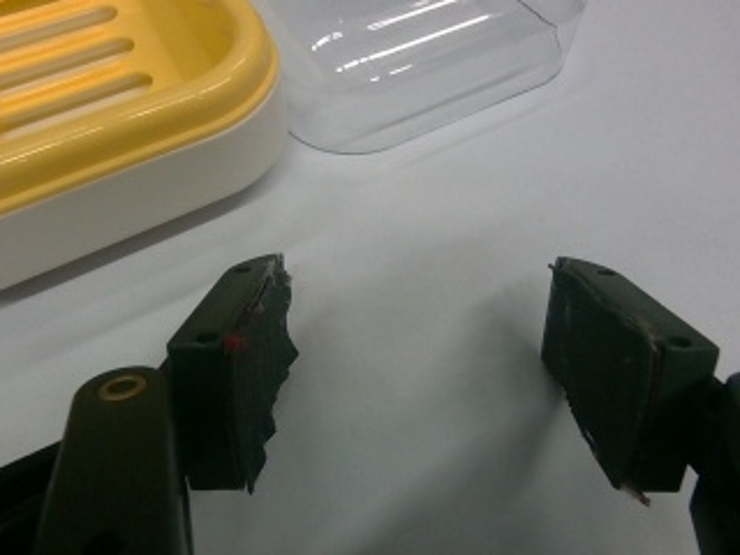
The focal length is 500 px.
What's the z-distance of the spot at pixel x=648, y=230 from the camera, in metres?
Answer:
0.125
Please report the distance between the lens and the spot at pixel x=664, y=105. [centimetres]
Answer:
14.5
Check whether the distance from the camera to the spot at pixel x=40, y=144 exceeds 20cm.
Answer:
no
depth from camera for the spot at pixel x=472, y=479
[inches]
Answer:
3.8
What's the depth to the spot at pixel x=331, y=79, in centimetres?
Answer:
14.9
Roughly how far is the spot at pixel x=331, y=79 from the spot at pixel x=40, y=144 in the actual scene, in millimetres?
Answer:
82
